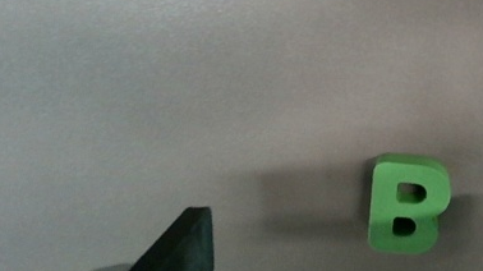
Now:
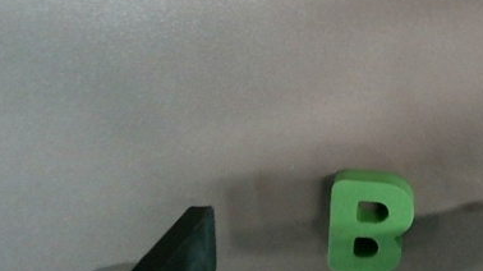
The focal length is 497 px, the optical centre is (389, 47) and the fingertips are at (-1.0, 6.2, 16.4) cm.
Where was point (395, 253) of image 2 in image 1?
[432, 233]
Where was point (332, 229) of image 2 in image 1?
[373, 209]
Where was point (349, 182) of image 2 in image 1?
[390, 164]
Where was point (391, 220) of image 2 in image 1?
[429, 201]
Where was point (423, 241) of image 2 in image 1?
[456, 224]
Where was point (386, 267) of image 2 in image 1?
[423, 246]
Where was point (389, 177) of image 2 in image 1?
[427, 160]
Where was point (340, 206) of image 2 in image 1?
[381, 187]
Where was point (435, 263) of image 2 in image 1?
[468, 244]
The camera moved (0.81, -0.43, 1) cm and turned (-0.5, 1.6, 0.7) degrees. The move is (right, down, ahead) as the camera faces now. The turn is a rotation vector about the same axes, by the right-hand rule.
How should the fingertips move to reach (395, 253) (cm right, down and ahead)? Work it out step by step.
Match in image 1: (432, 233)
Lens distortion: small
Corrected for the turn = (432, 233) rotated by (0.5, -1.6, -0.7) degrees = (420, 227)
Disparity in y = 227 - 253 = -26 px
Pixels from centre = 227 - 47 = 180 px
Depth = (focal length * move down - pixels from centre * move ahead) / disparity = (497 * (-0.43) - 180 * 1) / (-26) = (-213.71 - 180) / (-26) = -393.71 / (-26) = 15.1 cm
Right of the camera = (x - centre x) * depth / focal length = (395 - 389) * 15.1 / 497 = 0.2 cm
Down from the camera = (y - centre y) * depth / focal length = (253 - 47) * 15.1 / 497 = 6.3 cm
From the fingertips = (right, down, depth) - fingertips = (0.2, 6.3, 15.1) - (-1.0, 6.2, 16.4) = (1.2, 0.1, -1.3) cm
Between the fingers? yes
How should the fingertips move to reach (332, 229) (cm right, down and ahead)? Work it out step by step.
Match in image 1: (373, 209)
Lens distortion: small
Corrected for the turn = (373, 209) rotated by (0.5, -1.6, -0.7) degrees = (361, 205)
Disparity in x = 361 - 332 = 29 px
Pixels from centre = 361 - 389 = -28 px
Depth = (focal length * move right - pixels from centre * move ahead) / disparity = (497 * 0.81 - (-28) * 1) / 29 = (402.57 - (-28)) / 29 = 430.57 / 29 = 14.8 cm
Right of the camera = (x - centre x) * depth / focal length = (332 - 389) * 14.8 / 497 = -1.7 cm
Down from the camera = (y - centre y) * depth / focal length = (229 - 47) * 14.8 / 497 = 5.4 cm
From the fingertips = (right, down, depth) - fingertips = (-1.7, 5.4, 14.8) - (-1.0, 6.2, 16.4) = (-0.7, -0.8, -1.6) cm
Between the fingers? yes
